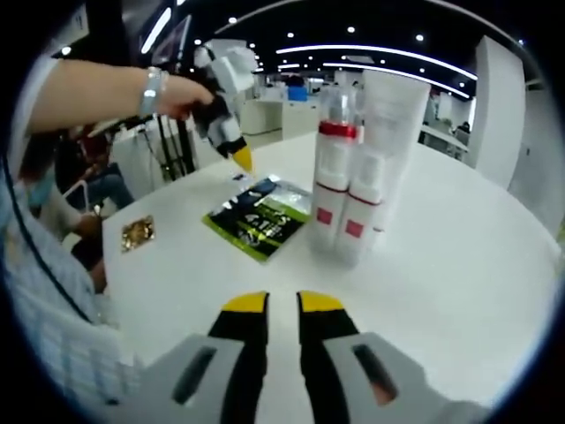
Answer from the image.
Prompt: Is the tall white tube near (394, 114) less than 20 centimetres away from where the picture was taken?
Response: yes

Prompt: delta depth the spot at pixel (303, 52) vs the small gold sachet near (137, 232)? Tell me briefly.
Response: Approximately 368.1 centimetres.

Prompt: The spot at pixel (429, 170) — depth? Answer in a sentence.
Response: It's roughly 44.0 centimetres from the lens.

Prompt: Give the depth of the spot at pixel (223, 86) relative to the camera. Answer in a sentence.
Response: I'd say 19.8 centimetres.

